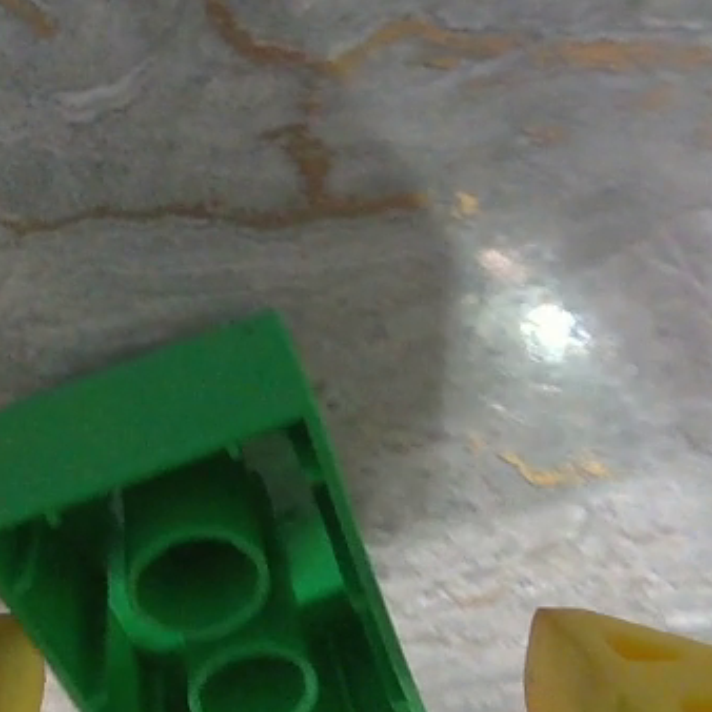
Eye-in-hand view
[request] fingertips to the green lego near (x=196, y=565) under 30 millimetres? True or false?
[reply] true
